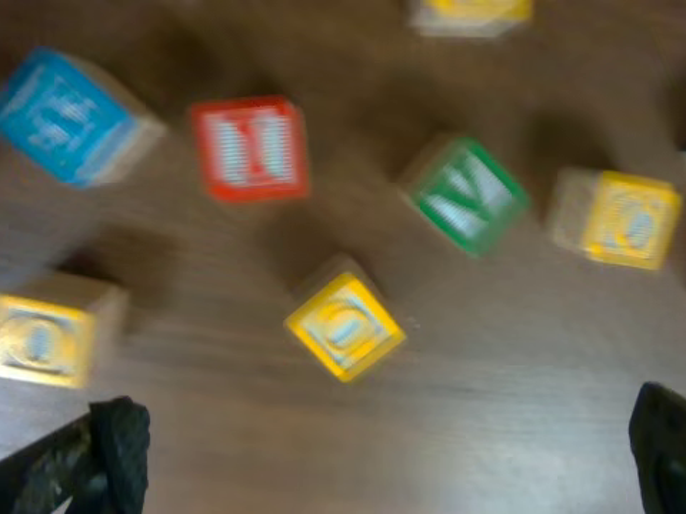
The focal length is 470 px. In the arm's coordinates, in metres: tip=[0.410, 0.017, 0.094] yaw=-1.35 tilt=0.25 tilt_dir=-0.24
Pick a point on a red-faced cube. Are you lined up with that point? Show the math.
Red-faced cube: at (252, 127)
Going straight down, the gripper lands at: (349, 304)
Error right in the picture: about -0.030 m
Error up in the picture: about 0.061 m
Picture right, in the arm's axes = (cos(yaw), sin(yaw)) = (cos(-1.35), sin(-1.35)) = (0.219, -0.976)
Picture up, in the arm's axes = (-sin(yaw), cos(yaw)) = (0.976, 0.219)
Move = error right * picture right + error up * picture up = -0.030 * (0.219, -0.976) + 0.061 * (0.976, 0.219) = (0.053, 0.043) m
Target = tip + move = (0.410, 0.017) + (0.053, 0.043) = (0.463, 0.060) m
Length of the move = sqrt(0.053^2 + 0.043^2) = 0.068 m
Lined up (within 0.02 m)? 0.068 >= 0.02, so no
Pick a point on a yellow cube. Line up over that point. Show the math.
Yellow cube: at (343, 326)
Going straight down, the gripper lands at: (349, 304)
Error right in the picture: about -0.002 m
Error up in the picture: about -0.008 m
Picture right, in the arm's axes = (cos(yaw), sin(yaw)) = (cos(-1.35), sin(-1.35)) = (0.219, -0.976)
Picture up, in the arm's axes = (-sin(yaw), cos(yaw)) = (0.976, 0.219)
Move = error right * picture right + error up * picture up = -0.002 * (0.219, -0.976) + (-0.008) * (0.976, 0.219) = (-0.008, 0.000) m
Target = tip + move = (0.410, 0.017) + (-0.008, 0.000) = (0.402, 0.017) m
Length of the move = sqrt((-0.008)^2 + 0.000^2) = 0.008 m
Already lined up (within 0.02 m)? 0.008 < 0.02, so yes
